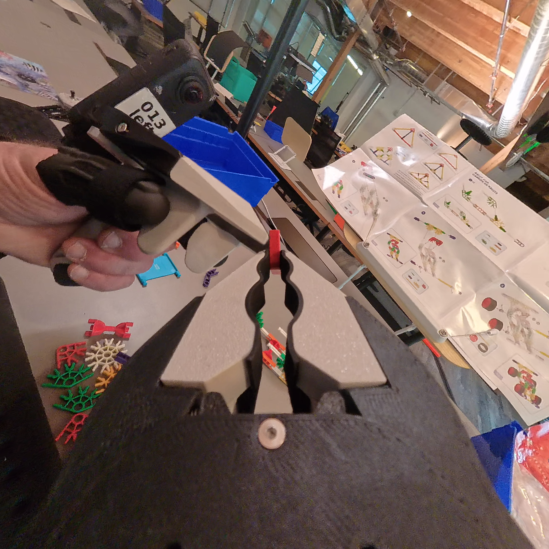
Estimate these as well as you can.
<question>Depth to the spot at pixel (122, 66), please.</question>
<answer>It's 1091 millimeters away.</answer>
<question>How far does the spot at pixel (406, 248) lie from the point of view of this shot?</question>
<answer>Looks like 434 millimeters.</answer>
<question>Is it the spot at pixel (242, 63) or the spot at pixel (150, 476) that's closer to the camera?</question>
<answer>Pretty sure it's the spot at pixel (150, 476).</answer>
